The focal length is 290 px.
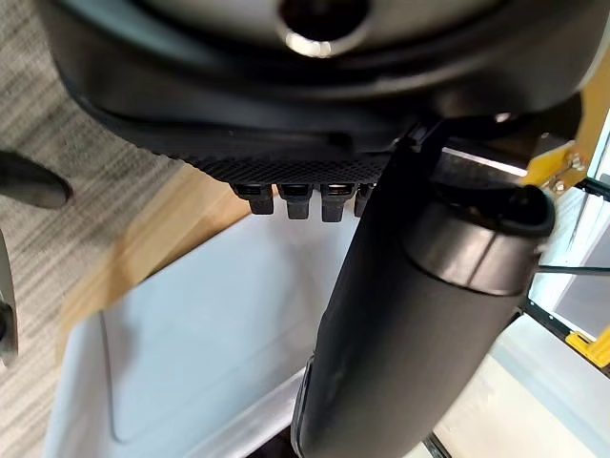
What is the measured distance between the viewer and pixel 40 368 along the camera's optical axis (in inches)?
24.26

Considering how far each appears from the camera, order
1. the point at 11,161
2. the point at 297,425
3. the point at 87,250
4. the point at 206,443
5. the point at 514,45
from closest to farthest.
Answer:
the point at 514,45 < the point at 297,425 < the point at 206,443 < the point at 11,161 < the point at 87,250

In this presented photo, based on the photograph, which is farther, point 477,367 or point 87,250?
point 87,250

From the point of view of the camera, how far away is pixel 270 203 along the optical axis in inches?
6.10

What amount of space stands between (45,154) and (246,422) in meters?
0.504

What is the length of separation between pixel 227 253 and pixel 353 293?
0.346 m

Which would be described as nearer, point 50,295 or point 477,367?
point 477,367

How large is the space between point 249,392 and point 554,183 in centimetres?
93.2

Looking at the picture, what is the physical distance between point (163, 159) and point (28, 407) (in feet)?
2.227

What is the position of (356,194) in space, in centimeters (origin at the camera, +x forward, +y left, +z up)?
(13.9, -1.8, 2.2)

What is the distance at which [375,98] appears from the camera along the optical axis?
4.6cm

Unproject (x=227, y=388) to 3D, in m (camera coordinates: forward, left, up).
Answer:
(0.248, 0.079, -0.128)

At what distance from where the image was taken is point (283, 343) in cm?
25.9

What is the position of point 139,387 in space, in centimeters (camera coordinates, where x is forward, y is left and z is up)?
(28.9, 18.1, -14.8)

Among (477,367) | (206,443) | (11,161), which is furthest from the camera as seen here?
(11,161)

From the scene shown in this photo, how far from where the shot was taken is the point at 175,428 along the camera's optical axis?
0.795ft

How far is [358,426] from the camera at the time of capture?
7.9 centimetres

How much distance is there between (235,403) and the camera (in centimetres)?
23.7

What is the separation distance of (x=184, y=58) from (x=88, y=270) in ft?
2.205

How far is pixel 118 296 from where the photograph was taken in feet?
1.409

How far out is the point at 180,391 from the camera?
265 millimetres

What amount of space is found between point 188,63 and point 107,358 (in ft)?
1.349
